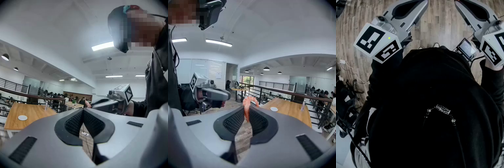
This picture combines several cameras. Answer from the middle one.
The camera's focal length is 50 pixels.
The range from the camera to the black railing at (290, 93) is 1.1 m.
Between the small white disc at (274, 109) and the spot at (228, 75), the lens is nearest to the small white disc at (274, 109).
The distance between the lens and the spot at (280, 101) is 1.1 m.
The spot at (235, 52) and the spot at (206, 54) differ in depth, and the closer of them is the spot at (206, 54).
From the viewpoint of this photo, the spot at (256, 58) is 1.9 m away.
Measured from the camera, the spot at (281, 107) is 0.9 m away.
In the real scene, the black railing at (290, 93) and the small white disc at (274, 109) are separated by 0.7 m, point to point.
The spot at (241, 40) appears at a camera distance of 1.8 m.
